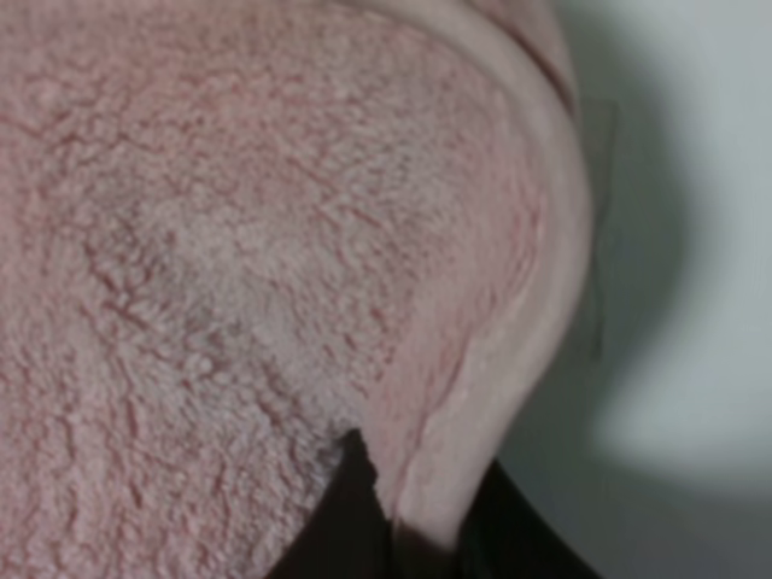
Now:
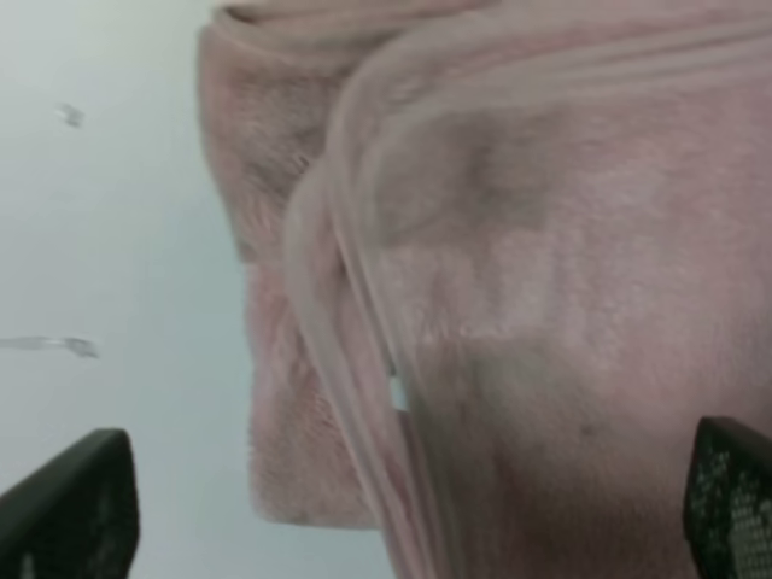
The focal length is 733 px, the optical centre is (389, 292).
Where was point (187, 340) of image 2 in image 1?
out of view
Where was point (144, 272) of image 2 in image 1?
out of view
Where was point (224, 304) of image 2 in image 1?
out of view
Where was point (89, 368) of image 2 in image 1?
out of view
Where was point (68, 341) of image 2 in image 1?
out of view
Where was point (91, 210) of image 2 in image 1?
out of view
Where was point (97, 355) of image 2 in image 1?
out of view
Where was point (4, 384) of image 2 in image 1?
out of view
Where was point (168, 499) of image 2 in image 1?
out of view
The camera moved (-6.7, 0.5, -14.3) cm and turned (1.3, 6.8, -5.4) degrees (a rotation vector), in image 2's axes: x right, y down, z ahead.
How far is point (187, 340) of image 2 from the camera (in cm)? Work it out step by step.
In image 1: out of view, so can't triangulate
Estimated depth: about 24.6 cm
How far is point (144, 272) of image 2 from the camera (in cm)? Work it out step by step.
In image 1: out of view, so can't triangulate
Estimated depth: about 24.1 cm
